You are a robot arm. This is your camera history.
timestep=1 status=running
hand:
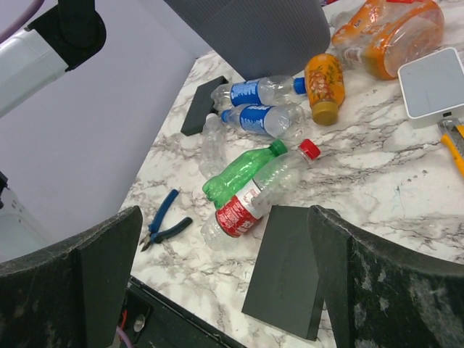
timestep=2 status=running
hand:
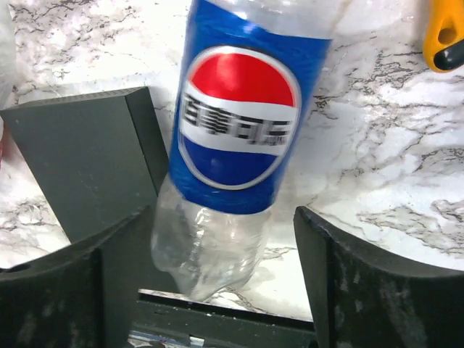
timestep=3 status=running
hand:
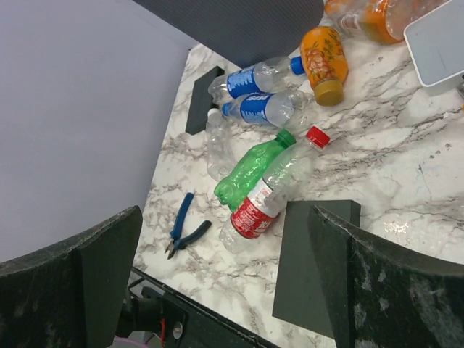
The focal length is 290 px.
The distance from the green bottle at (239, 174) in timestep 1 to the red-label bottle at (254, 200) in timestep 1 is 7.3 cm.
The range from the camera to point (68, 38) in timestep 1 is 30.9 cm.
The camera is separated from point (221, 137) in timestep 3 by 63.7 cm.
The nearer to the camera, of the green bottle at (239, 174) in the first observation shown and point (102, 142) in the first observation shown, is the green bottle at (239, 174) in the first observation shown.
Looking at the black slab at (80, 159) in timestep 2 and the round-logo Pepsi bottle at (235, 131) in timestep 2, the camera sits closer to the round-logo Pepsi bottle.
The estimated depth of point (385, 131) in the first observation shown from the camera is 40.1 cm.
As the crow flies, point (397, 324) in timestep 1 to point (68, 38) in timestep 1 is 37.8 cm.
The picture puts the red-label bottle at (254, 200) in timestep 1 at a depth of 41.9 cm.
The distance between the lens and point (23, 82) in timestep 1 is 31.5 cm.
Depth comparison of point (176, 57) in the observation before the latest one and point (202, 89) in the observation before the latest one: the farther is point (176, 57) in the observation before the latest one.
